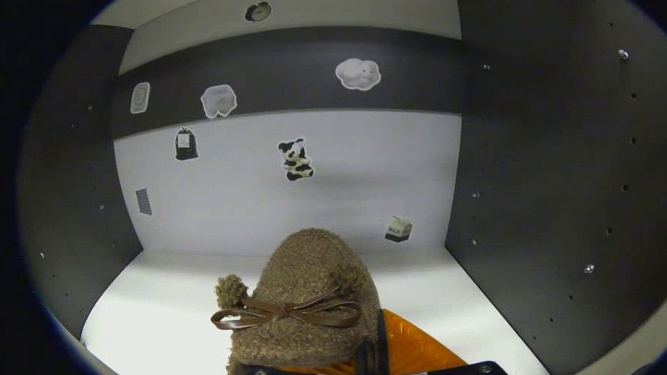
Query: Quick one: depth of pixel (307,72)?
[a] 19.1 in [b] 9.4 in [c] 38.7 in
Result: [b]
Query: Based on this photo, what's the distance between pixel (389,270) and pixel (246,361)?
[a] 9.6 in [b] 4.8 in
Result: [a]
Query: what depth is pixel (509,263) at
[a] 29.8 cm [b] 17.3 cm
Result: [b]
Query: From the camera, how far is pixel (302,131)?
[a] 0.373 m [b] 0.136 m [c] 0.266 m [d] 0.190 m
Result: [c]
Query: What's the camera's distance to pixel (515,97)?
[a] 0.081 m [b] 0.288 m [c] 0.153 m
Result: [c]
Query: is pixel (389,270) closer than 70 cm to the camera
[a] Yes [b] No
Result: [a]
